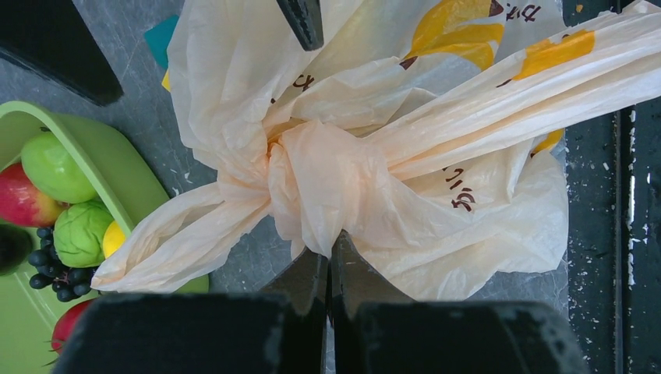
Q1. Let me know the depth of the surface at [298, 120]. I need it in centimeters.
A1. Approximately 14 centimetres.

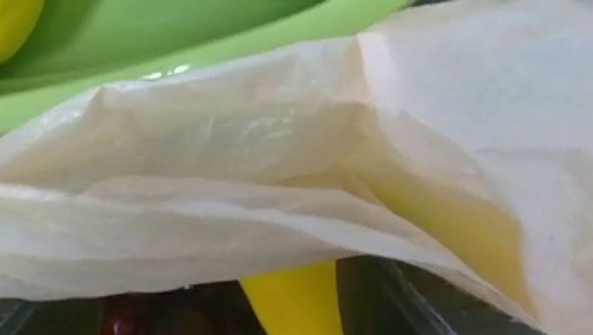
Q2. Let me know the depth of the surface at [448, 332]. I need it in centimeters.
A2. Approximately 9 centimetres.

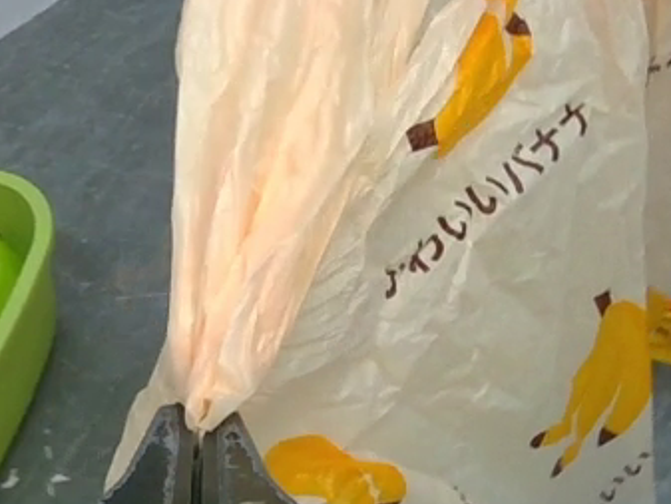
Q3. Let me know the depth of the surface at [235, 82]. I need it in centimeters.
A3. Approximately 16 centimetres.

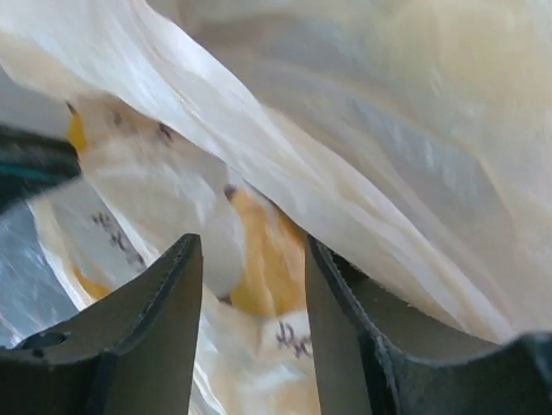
Q4. Let me know the depth of the surface at [364, 259]. I need it in centimeters.
A4. Approximately 13 centimetres.

